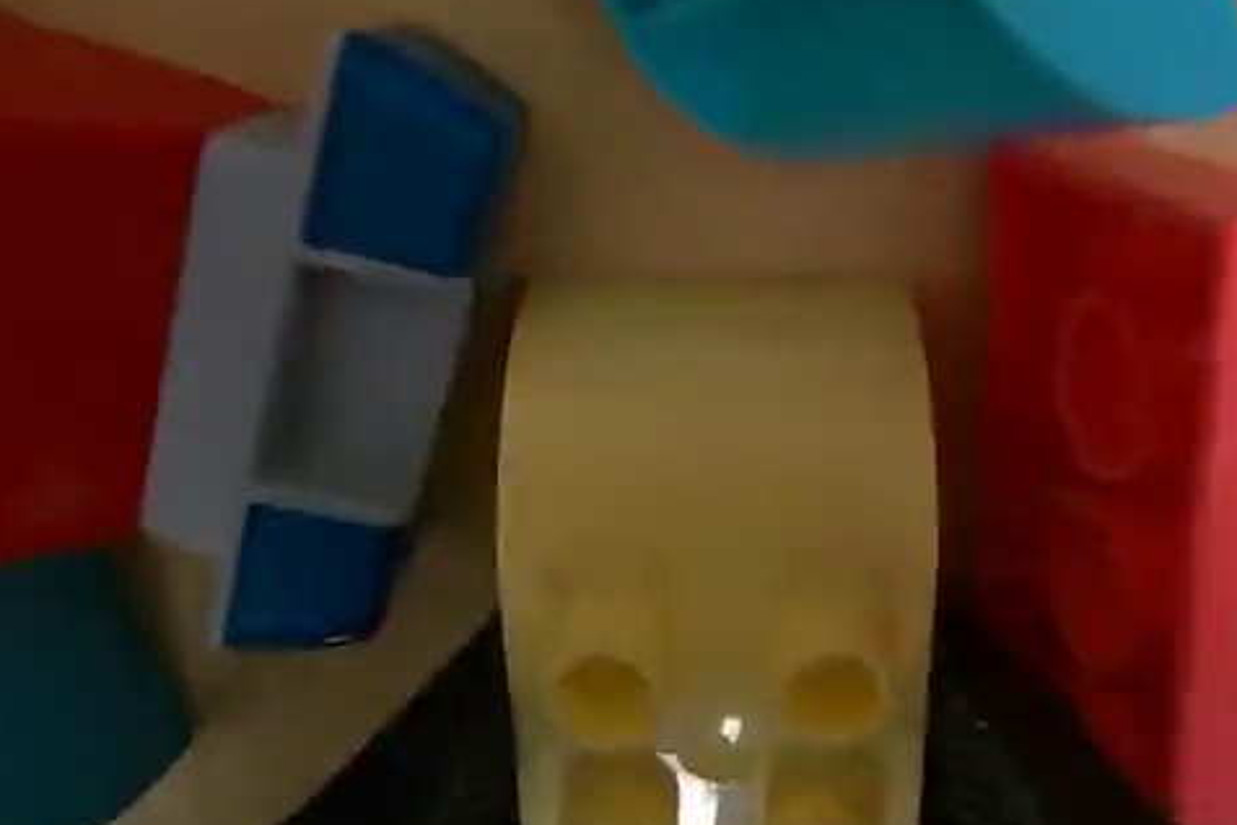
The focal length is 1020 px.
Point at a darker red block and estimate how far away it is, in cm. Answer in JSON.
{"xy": [24, 294], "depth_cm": 6.7}
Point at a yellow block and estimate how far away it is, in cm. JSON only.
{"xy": [722, 444], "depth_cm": 7.5}
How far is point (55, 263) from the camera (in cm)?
6.7
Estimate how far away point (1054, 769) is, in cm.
6.3
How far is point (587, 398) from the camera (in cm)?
7.7
